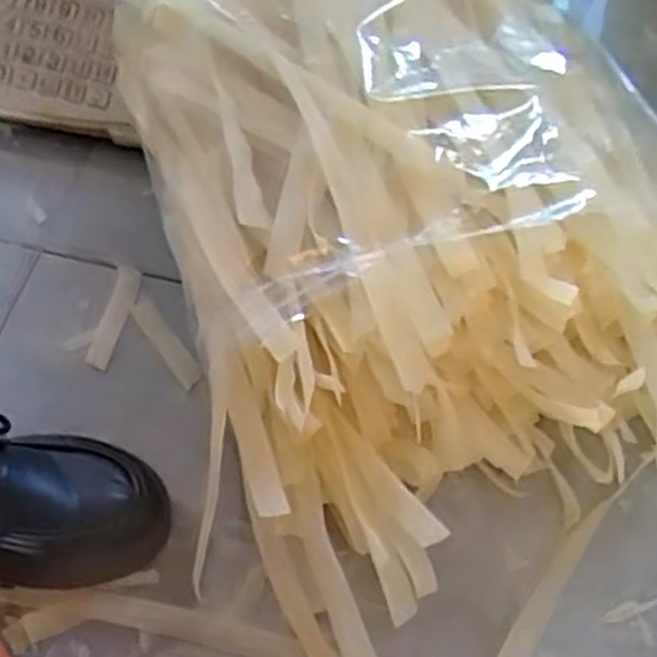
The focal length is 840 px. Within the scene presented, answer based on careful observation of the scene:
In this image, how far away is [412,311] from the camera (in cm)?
45.2

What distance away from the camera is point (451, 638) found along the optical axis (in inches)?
19.71

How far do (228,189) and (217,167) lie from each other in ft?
0.078

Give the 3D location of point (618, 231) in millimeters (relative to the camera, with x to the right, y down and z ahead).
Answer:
(164, -55, 475)

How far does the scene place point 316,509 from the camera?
0.473 metres

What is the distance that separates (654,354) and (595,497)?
0.107 m

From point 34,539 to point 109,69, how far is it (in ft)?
1.206

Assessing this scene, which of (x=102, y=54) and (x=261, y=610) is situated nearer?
(x=261, y=610)

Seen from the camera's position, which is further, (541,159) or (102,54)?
(102,54)

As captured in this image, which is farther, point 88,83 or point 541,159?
point 88,83

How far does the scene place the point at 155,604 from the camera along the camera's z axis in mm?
512

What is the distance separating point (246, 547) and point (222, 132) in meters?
0.263

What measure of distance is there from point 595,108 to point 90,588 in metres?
0.442

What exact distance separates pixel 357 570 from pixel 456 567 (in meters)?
0.063

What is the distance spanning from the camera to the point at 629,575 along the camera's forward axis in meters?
0.517

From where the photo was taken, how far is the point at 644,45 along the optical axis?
0.809m

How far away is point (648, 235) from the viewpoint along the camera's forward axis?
0.488 m

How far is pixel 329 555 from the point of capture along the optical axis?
472 millimetres

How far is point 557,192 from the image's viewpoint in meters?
0.479

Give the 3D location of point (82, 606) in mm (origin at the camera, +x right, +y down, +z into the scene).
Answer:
(-151, 172, 509)

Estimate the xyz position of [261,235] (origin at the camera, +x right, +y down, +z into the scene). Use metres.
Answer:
(-0.040, -0.055, 0.508)
